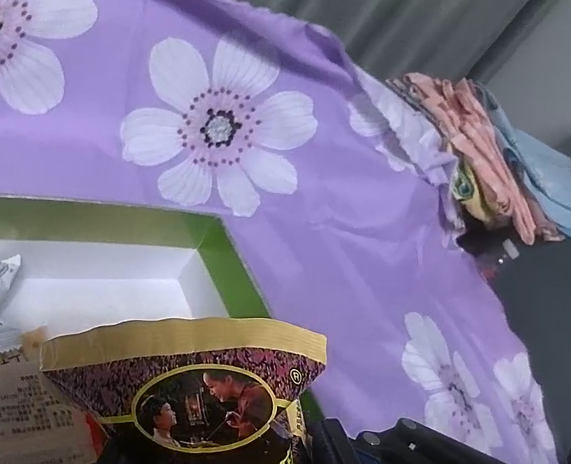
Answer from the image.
[request] In this picture, how far from the camera is point (x=33, y=20)? Round it. Reply in plain English.
[reply] The distance from the camera to point (x=33, y=20) is 33 cm.
[request] point (x=516, y=280) further from lens than point (x=69, y=24)
(yes/no)
[reply] yes
[request] Distance of point (x=559, y=419) from the lens? Round it. Reply in plain English.
[reply] Point (x=559, y=419) appears at a camera distance of 63 cm.
[request] For this image, is point (x=153, y=209) less than 12 cm away from the camera? (yes/no)
[reply] no
[request] Is the distance from the camera to point (x=225, y=415) smaller than the distance from the camera to point (x=557, y=330)? (yes/no)
[reply] yes
[request] What is the true 3D distance from point (x=557, y=330) to point (x=225, y=415)? Round it. Reply in plain English.
[reply] Point (x=225, y=415) lies at a distance from point (x=557, y=330) of about 81 cm.
